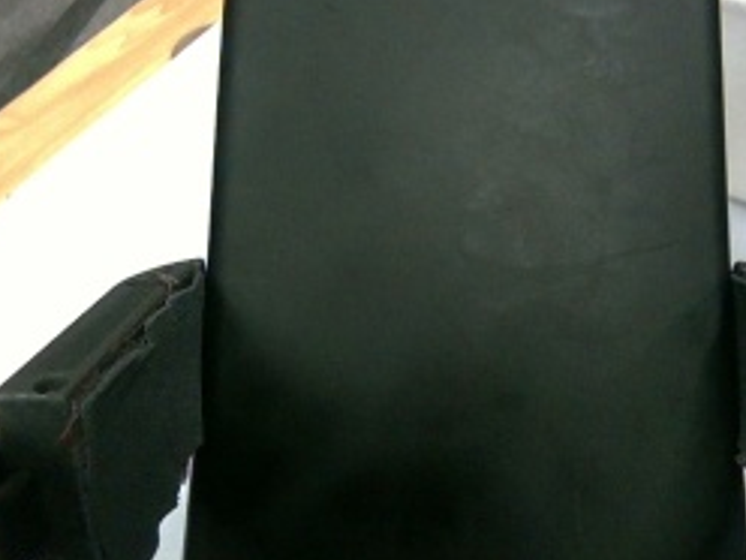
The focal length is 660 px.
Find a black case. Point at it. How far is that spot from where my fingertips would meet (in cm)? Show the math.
Where the fingertips would meet: at (458, 321), depth: about 11.4 cm
Black case: at (467, 471), depth: about 8.9 cm
Forward = object depth - fingertip depth = 8.9 - 11.4 = -2.5 cm
Right of the fingertips: about -0.1 cm
Down from the fingertips: about 1.9 cm
Total distance = sqrt(forward^2 + right^2 + down^2) = sqrt((-2.5)^2 + (-0.1)^2 + 1.9^2) = 3.1 cm
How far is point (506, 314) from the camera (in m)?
0.091
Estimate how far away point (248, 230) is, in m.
0.094
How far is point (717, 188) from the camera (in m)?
0.091
